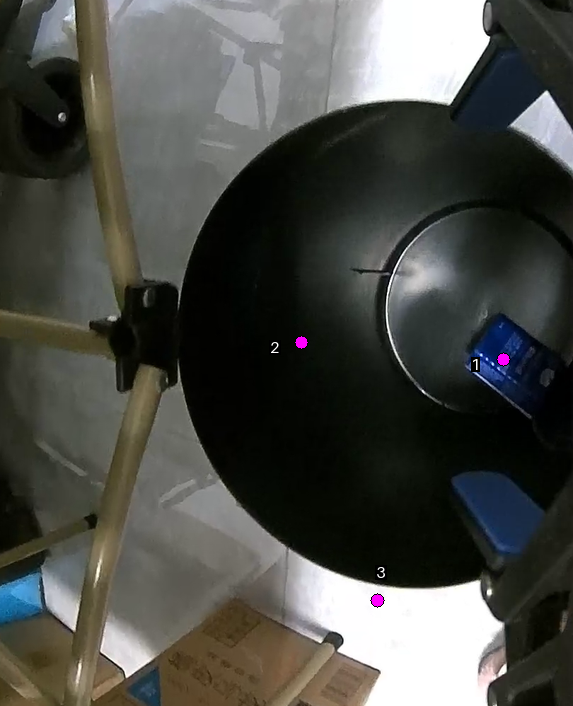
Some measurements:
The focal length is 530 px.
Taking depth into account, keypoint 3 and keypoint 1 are 32.2 cm apart.
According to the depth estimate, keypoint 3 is 55.0 cm from the camera.
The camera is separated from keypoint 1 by 41.0 cm.
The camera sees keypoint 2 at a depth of 36.1 cm.
